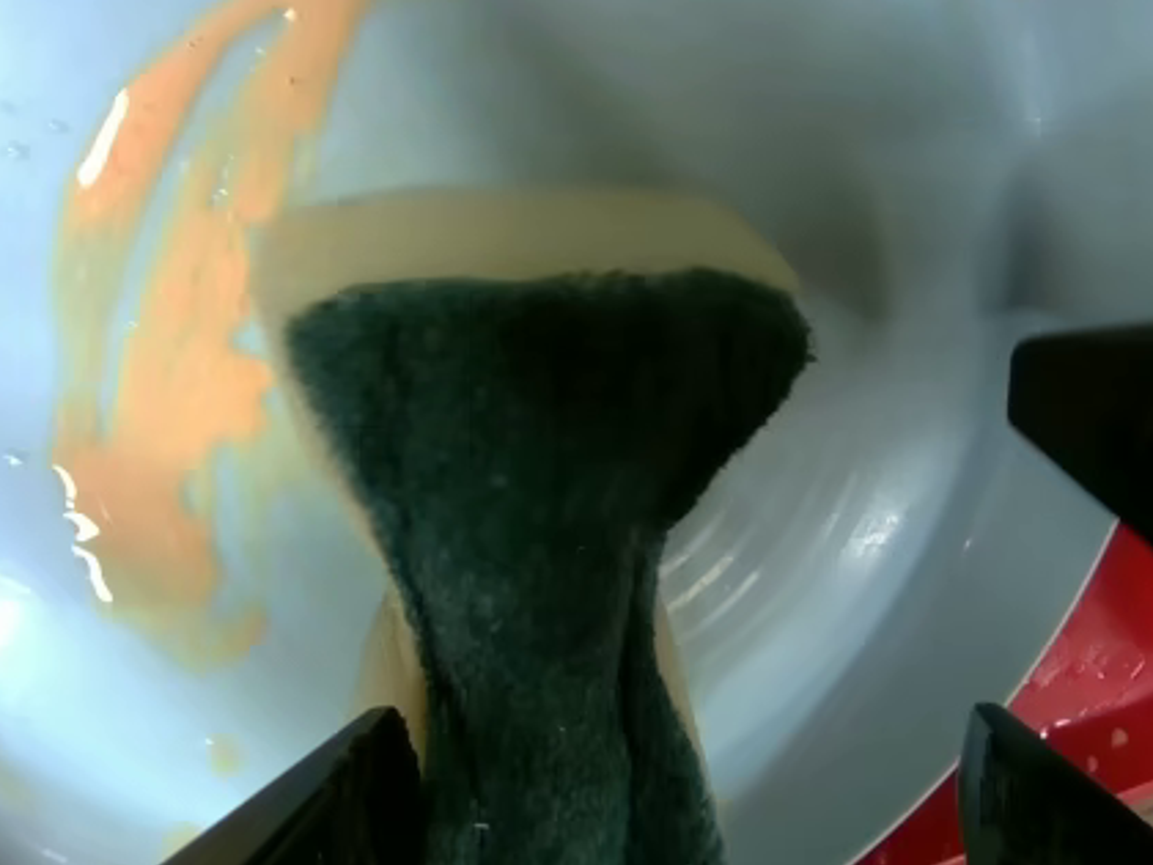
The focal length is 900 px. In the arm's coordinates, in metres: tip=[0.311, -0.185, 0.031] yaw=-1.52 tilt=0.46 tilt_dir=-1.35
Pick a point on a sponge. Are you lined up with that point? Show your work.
Sponge: pixel (544, 341)
Going straight down, the gripper lands at: (662, 723)
Gap right in the picture ≈ -0.009 m
Gap up in the picture ≈ 0.043 m
Picture right, in the arm's axes = (cos(yaw), sin(yaw)) = (cos(-1.52), sin(-1.52)) = (0.051, -0.999)
Picture up, in the arm's axes = (-sin(yaw), cos(yaw)) = (0.999, 0.051)
Move = gap right × picture right + gap up × picture up = -0.009 × (0.051, -0.999) + 0.043 × (0.999, 0.051) = (0.042, 0.011) m
Goal = tip + move = (0.311, -0.185) + (0.042, 0.011) = (0.353, -0.174) m
Length of the move = √(0.042² + 0.011²) = 0.043 m
Lined up (within 0.02 m)? 0.043 ≥ 0.02, so no
